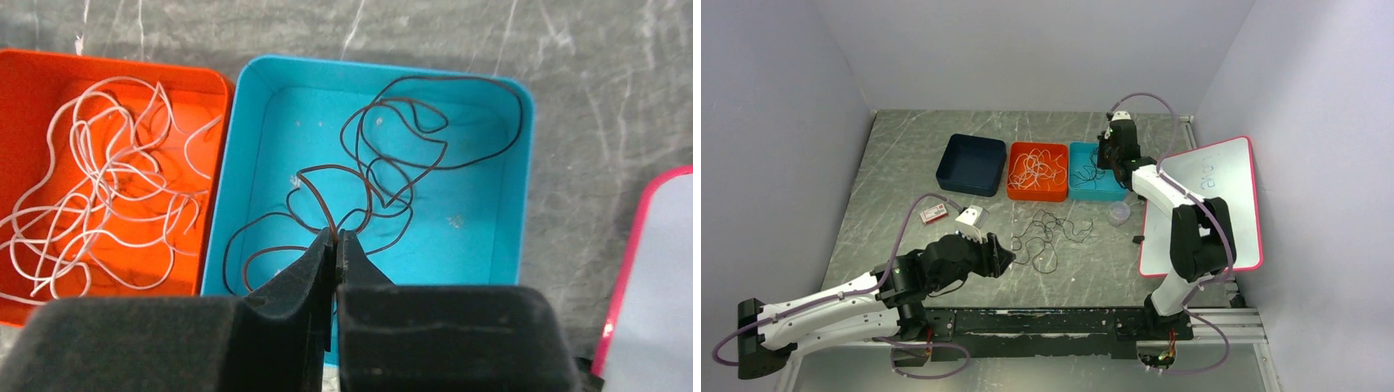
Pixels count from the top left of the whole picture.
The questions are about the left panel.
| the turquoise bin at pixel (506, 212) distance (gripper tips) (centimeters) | 13 |
